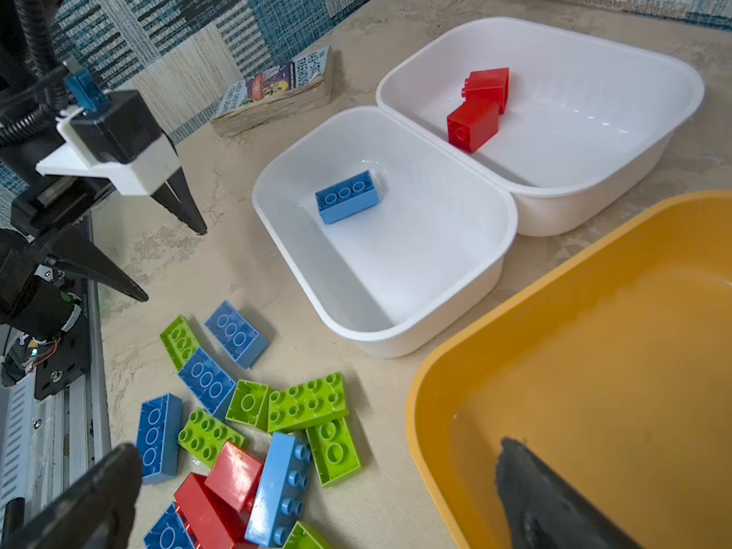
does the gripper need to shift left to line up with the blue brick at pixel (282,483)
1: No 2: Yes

2

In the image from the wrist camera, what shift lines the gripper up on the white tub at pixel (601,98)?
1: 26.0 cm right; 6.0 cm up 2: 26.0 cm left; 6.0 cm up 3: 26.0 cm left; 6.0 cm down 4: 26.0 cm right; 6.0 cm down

1

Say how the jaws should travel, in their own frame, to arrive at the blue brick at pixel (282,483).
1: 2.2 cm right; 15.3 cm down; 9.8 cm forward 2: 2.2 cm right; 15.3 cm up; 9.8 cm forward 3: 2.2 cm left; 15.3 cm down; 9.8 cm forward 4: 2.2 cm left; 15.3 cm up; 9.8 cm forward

3

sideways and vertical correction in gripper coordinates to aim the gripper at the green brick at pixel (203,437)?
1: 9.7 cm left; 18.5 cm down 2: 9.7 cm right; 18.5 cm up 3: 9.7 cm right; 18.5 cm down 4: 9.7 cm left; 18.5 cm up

1

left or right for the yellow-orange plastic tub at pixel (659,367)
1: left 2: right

2

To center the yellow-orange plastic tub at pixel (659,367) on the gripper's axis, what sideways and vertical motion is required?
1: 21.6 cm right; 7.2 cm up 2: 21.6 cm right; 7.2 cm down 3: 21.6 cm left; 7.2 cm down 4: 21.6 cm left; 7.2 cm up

2

